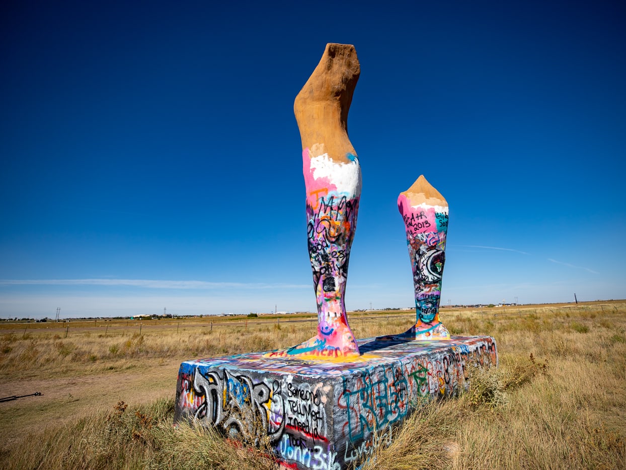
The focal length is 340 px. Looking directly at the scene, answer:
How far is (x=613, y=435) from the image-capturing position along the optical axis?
3554 mm

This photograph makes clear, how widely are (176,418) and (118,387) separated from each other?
5.34m

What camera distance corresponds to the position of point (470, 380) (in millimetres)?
5339

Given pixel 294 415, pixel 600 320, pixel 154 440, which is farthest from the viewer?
pixel 600 320

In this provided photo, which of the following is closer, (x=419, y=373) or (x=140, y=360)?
(x=419, y=373)

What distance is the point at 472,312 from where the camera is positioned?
5321 cm

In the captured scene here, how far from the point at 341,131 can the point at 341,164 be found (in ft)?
1.82

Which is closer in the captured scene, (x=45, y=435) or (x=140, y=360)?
(x=45, y=435)

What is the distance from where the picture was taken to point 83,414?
5.72 meters

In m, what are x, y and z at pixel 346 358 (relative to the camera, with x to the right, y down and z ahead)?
(0.38, 1.38, 3.78)

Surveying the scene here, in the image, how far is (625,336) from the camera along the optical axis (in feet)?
38.3

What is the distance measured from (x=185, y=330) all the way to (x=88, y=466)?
27597 millimetres

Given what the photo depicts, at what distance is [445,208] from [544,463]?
4.97m

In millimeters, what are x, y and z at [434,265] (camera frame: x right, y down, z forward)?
(2603, 637, 7109)

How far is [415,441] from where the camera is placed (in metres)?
3.36

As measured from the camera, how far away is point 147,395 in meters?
7.20

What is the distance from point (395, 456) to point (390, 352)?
174cm

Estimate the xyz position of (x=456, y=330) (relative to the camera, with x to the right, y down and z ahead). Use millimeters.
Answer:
(7358, 4850, 17039)

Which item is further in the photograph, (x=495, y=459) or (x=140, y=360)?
(x=140, y=360)

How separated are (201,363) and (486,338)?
221 inches

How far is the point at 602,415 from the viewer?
4.81 meters

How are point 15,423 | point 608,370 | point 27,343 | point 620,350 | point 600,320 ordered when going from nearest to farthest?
point 15,423
point 608,370
point 620,350
point 27,343
point 600,320

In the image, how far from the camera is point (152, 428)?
13.9 feet
